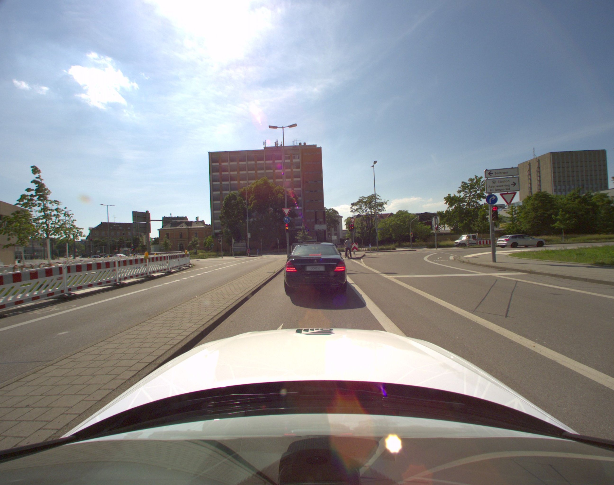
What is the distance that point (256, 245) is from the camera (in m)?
74.0

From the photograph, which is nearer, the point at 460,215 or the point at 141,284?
the point at 141,284

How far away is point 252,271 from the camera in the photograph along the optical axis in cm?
1276

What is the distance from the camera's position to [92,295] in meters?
8.19

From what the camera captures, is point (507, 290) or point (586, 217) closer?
point (507, 290)

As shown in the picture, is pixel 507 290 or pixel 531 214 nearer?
pixel 507 290

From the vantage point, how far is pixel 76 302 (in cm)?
708

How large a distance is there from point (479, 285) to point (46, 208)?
65.0 ft

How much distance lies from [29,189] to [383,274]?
17411 millimetres

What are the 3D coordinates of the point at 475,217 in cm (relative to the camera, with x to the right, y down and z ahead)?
(3437, -479, 4821)

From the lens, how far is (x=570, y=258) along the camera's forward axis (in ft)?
37.9

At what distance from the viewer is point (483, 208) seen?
49.9 meters

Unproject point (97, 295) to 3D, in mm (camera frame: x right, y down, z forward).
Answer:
(-7653, 1918, 8242)

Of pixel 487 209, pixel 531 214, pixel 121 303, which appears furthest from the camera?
pixel 531 214

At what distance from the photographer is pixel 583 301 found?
541 centimetres

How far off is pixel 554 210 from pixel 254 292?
70.7m

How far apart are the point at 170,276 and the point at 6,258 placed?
28.2m

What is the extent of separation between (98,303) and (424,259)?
716 inches

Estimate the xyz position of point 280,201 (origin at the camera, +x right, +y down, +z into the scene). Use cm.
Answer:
(-799, -996, 5892)

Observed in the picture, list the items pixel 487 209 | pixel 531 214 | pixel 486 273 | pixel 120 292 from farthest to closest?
1. pixel 531 214
2. pixel 487 209
3. pixel 486 273
4. pixel 120 292

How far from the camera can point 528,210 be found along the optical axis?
179ft

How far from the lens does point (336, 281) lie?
20.2 ft

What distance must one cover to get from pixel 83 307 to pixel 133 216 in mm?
23828
